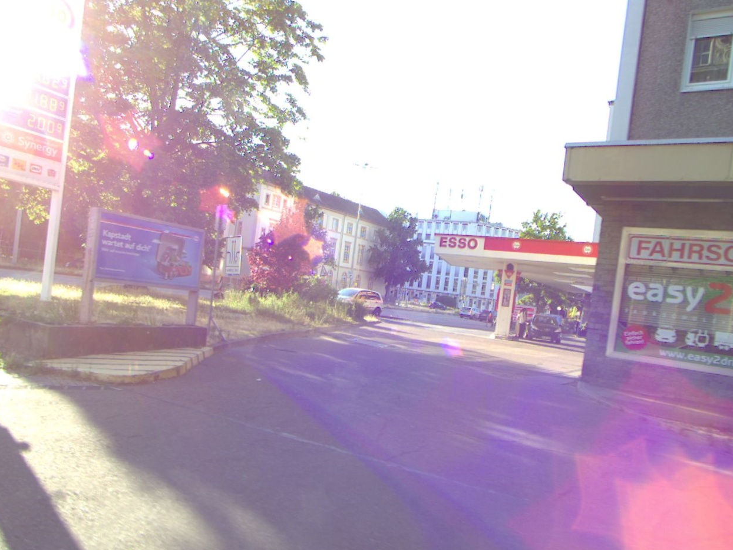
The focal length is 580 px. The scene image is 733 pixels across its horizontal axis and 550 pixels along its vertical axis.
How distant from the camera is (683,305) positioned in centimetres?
1081

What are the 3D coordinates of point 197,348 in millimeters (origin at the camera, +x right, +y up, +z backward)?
(-2559, -1081, -8707)

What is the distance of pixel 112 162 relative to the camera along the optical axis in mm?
19183

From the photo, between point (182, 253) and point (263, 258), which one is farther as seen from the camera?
point (263, 258)

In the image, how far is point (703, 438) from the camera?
703 centimetres

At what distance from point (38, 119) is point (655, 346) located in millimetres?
13798

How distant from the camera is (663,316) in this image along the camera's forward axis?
10952mm

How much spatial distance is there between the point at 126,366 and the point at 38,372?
0.91 m

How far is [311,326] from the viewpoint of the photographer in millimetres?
16587

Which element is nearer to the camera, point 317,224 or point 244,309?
point 244,309

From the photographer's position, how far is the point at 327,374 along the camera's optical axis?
8.56 metres

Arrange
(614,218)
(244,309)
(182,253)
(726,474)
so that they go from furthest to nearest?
(244,309), (614,218), (182,253), (726,474)

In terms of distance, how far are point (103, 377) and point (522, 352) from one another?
1600 centimetres

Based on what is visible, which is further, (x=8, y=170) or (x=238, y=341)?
(x=8, y=170)

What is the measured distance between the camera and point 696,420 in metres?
8.41

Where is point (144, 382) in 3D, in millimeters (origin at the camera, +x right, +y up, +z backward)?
(-2464, -1151, -6336)

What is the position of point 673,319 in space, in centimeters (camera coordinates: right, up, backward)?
(569, -81, -1089)

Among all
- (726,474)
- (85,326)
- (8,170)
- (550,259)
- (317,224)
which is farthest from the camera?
(317,224)

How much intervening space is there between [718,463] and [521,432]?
2.00m

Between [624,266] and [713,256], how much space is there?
143 cm

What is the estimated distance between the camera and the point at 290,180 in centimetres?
2066

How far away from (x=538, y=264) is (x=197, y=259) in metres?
21.2

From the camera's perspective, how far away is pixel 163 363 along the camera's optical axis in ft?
23.4
